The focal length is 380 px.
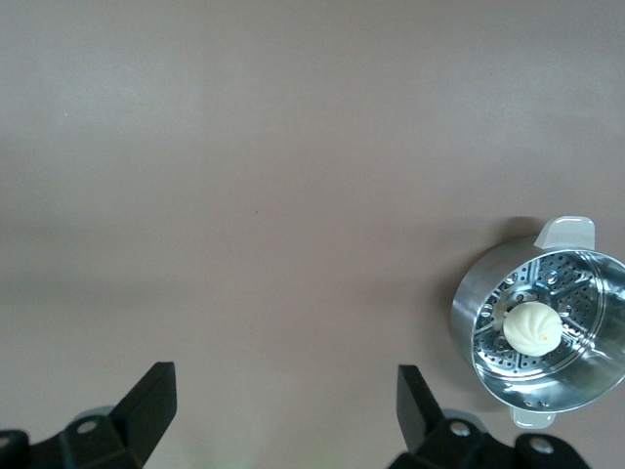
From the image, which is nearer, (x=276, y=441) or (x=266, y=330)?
(x=266, y=330)

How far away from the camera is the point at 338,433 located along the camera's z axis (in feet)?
2.030

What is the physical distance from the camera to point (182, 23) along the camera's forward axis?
470 mm

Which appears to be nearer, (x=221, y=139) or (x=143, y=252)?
(x=221, y=139)

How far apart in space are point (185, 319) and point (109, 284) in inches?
4.71

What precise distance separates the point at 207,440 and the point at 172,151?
0.462 m

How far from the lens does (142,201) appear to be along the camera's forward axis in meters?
0.521

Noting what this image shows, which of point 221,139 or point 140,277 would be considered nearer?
point 221,139

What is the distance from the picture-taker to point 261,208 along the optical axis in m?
0.527

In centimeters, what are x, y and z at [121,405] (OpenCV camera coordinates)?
(-6.0, 5.2, 11.5)

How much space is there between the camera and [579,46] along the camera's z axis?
488 millimetres

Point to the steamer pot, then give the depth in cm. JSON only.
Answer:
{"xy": [539, 330], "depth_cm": 52.8}

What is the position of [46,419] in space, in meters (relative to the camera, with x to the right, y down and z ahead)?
(-0.430, 0.294, 0.600)

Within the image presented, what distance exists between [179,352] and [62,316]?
7.09 inches

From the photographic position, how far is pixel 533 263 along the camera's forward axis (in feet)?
1.789

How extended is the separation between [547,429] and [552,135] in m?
0.480

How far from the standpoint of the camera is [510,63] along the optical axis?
490mm

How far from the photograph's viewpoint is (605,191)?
53.4cm
